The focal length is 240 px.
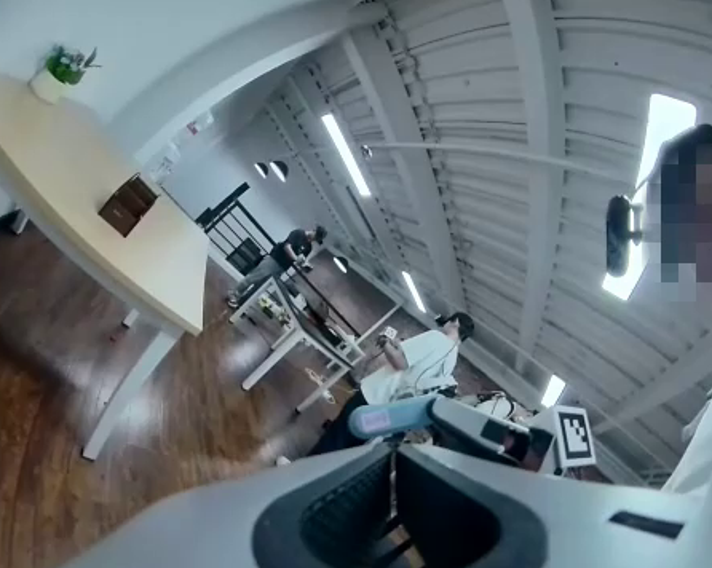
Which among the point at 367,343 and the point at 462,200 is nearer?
the point at 462,200

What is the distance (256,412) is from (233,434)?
0.376 metres

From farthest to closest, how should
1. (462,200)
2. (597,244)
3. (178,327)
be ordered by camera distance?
(462,200)
(597,244)
(178,327)

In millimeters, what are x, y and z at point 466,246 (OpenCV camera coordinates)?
(1456, -539, 3026)

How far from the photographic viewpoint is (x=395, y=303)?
4540mm

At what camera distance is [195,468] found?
838 mm

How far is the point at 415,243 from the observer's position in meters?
4.142

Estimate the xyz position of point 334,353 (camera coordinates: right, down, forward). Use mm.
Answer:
(-190, 577, 1978)

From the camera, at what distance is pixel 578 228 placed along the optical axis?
1.480 meters

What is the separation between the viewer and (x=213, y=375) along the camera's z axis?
154.9 cm

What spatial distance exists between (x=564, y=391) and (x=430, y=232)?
2527 millimetres

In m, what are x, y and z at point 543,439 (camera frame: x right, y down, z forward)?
(0.168, 0.137, 0.148)

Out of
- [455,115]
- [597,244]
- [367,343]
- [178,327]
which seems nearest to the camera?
[178,327]

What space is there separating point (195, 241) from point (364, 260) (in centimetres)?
398.0

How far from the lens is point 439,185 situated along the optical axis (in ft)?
8.878

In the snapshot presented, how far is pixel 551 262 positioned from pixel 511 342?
1.962 meters

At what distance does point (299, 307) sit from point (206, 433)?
4.641 ft

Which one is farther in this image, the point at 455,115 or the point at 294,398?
the point at 294,398

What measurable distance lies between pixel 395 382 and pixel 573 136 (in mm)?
1983

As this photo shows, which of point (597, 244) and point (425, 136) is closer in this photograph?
point (597, 244)

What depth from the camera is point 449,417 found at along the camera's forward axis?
18.6 cm

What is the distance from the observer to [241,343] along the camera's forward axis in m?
2.321

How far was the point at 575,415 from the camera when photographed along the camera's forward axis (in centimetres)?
16.4
